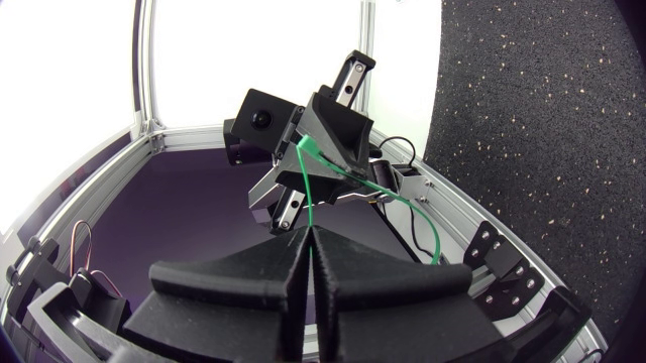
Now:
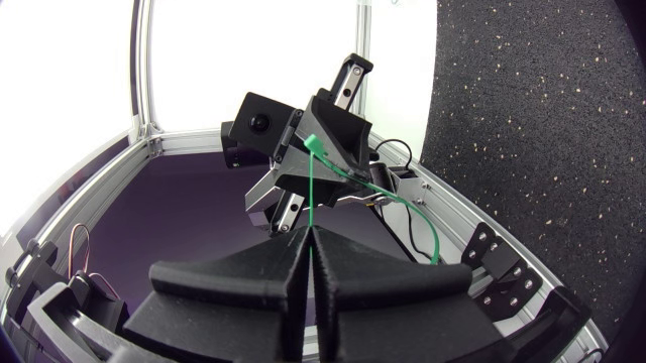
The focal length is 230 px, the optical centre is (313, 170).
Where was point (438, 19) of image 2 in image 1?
[443, 17]
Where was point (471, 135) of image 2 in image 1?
[475, 134]
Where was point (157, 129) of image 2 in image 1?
[160, 125]
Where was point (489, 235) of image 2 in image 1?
[491, 234]
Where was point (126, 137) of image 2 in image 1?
[128, 133]
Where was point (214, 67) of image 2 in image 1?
[217, 63]
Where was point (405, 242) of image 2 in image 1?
[407, 240]
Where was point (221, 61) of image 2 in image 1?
[224, 57]
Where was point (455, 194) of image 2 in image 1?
[458, 192]
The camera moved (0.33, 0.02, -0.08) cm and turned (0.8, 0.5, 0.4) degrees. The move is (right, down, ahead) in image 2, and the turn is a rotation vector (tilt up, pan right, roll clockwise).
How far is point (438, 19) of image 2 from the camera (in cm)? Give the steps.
In image 1: (443, 17)
Lens distortion: too large to triangulate
Estimated depth ≈ 34.9 cm
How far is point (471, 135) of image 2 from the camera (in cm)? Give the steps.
In image 1: (475, 134)
Lens distortion: too large to triangulate
Estimated depth ≈ 33.2 cm
